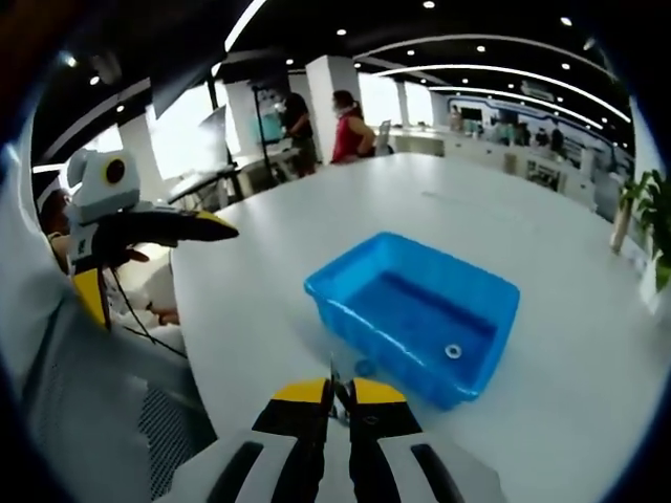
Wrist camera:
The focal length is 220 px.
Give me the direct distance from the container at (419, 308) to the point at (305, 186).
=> approx. 0.592 m
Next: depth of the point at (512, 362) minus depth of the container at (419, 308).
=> approx. -0.072 m
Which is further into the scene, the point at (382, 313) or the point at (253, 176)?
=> the point at (253, 176)
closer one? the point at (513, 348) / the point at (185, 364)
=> the point at (513, 348)
